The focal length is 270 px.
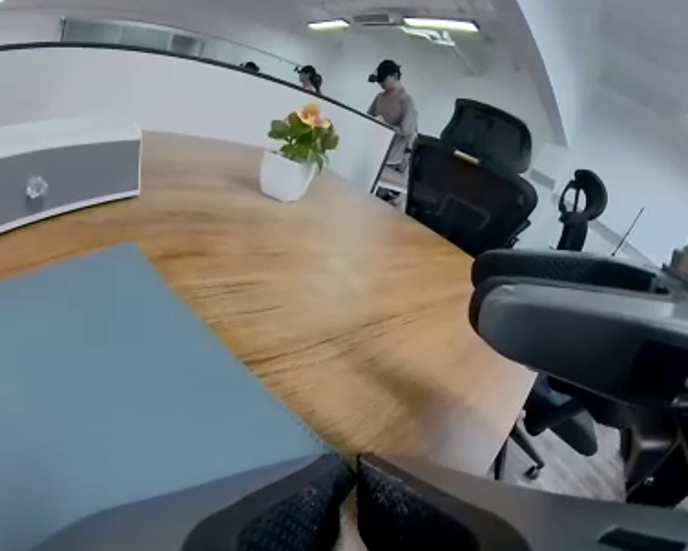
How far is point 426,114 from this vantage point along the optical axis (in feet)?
14.121

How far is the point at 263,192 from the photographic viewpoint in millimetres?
447

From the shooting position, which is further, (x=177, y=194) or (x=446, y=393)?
(x=177, y=194)

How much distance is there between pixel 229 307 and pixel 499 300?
6.66 inches

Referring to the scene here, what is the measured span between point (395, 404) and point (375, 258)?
23.6 cm

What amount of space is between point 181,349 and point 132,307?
46 millimetres

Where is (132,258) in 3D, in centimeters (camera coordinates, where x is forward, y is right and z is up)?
(18.4, -16.1, 1.8)

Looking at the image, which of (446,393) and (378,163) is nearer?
(446,393)

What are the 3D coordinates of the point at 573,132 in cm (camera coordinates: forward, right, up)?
(306.6, 314.3, 212.0)

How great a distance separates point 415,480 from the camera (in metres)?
0.070

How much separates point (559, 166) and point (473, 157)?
3831 millimetres

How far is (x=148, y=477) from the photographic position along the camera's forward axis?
0.300 feet

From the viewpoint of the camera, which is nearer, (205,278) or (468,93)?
(205,278)

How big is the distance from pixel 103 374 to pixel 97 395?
0.44 inches

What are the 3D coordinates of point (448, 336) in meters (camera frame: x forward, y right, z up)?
(0.271, 0.108, -0.062)

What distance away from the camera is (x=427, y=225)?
1135 mm

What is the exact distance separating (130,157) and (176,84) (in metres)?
0.638

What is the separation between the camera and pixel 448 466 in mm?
136

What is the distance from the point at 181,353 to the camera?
138mm

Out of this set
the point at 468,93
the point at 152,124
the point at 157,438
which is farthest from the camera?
the point at 468,93

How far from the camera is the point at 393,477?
73mm

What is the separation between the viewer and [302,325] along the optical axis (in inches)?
7.92

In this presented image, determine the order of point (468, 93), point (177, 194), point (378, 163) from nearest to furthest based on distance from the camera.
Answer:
point (177, 194)
point (378, 163)
point (468, 93)
